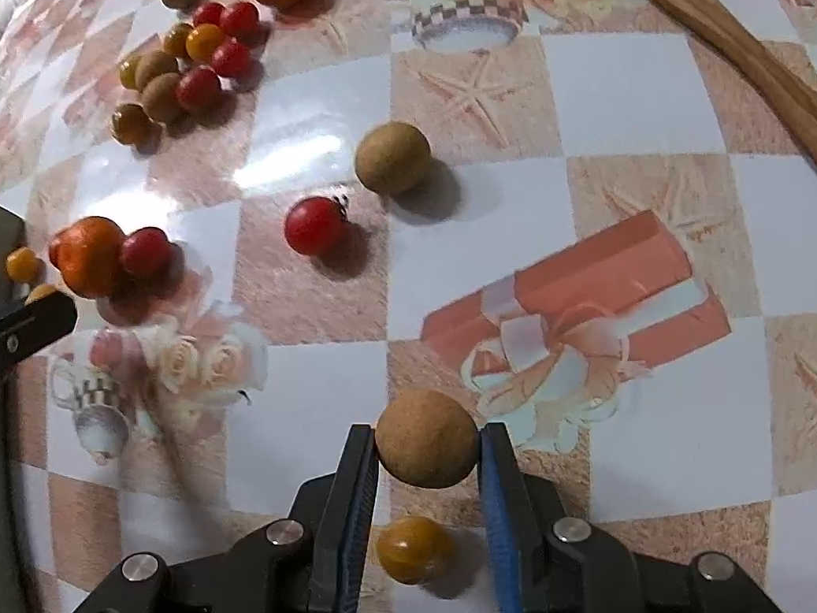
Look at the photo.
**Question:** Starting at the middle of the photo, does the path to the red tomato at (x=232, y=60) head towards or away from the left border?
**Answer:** Towards.

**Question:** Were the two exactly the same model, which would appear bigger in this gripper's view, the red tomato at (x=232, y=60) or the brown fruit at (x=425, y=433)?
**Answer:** The brown fruit.

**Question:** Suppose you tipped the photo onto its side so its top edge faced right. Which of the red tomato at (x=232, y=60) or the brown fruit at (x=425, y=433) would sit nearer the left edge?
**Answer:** The brown fruit.

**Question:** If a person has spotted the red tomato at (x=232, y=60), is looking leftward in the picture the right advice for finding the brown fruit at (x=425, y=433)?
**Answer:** No.

